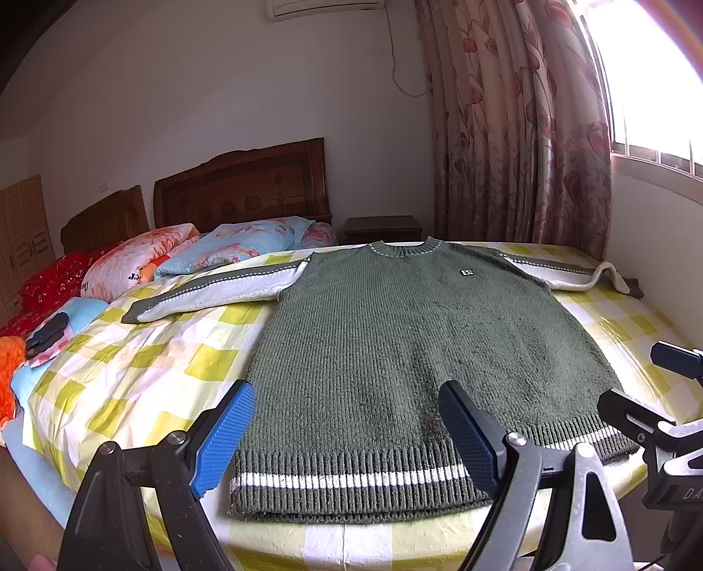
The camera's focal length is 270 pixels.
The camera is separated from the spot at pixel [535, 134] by 49 cm.
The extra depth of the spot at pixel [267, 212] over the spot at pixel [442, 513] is 164 cm.
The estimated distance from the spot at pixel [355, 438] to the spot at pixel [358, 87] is 202 cm.
